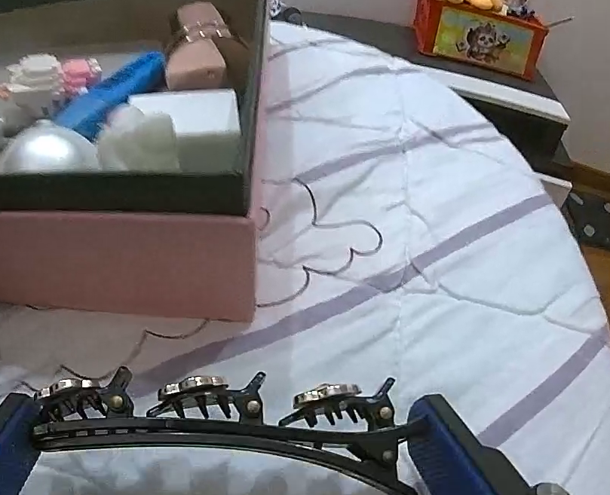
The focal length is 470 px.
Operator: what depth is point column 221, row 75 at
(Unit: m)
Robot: 0.211 m
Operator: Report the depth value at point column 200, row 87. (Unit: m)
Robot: 0.211 m
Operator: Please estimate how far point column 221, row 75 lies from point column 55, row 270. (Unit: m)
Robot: 0.127 m
